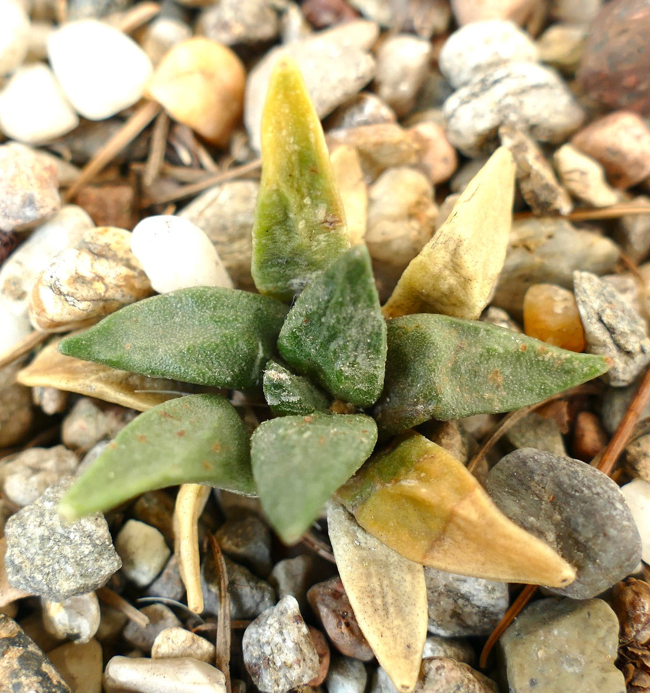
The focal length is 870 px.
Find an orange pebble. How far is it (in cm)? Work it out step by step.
Location: (553, 316)
Endpoints: (529, 288), (581, 351)
Size in the image = sqrt((581 - 529)**2 + (351 - 288)**2) = 82 px
Real size ~ 1.0 cm
Depth = focal length * real size / size in the image = 870 * 1.0 / 82 = 10.6 cm
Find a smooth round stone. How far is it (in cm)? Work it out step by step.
Location: (511, 106)
Endpoints: (447, 118), (573, 98)
Size in the image = sqrt((573 - 447)**2 + (118 - 98)**2) = 128 px
Real size ~ 1.8 cm
Depth = focal length * real size / size in the image = 870 * 1.8 / 128 = 12.2 cm
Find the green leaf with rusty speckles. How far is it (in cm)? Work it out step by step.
Location: (295, 192)
Endpoints: (290, 59), (295, 294)
Size in the image = sqrt((295 - 290)**2 + (294 - 59)**2) = 235 px
Real size ~ 2.5 cm
Depth = focal length * real size / size in the image = 870 * 2.5 / 235 = 9.3 cm
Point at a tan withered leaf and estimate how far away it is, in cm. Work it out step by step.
Location: (445, 517)
Endpoints: (360, 471), (566, 583)
Size in the image = sqrt((566 - 360)**2 + (583 - 471)**2) = 234 px
Real size ~ 2.3 cm
Depth = focal length * real size / size in the image = 870 * 2.3 / 234 = 8.6 cm
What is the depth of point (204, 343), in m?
0.10
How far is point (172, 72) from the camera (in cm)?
12.3
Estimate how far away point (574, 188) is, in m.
0.12
